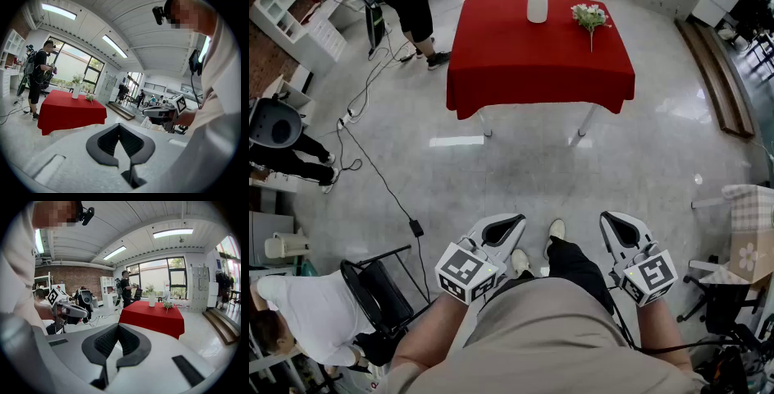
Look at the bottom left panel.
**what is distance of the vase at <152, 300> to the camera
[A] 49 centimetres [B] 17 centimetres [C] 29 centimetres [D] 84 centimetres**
[D]

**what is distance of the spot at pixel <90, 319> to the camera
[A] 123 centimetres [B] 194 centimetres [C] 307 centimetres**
[B]

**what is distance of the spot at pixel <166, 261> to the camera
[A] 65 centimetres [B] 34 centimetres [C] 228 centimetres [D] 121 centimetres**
[C]

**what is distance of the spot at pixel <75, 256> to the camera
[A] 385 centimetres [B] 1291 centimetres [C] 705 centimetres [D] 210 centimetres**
[D]

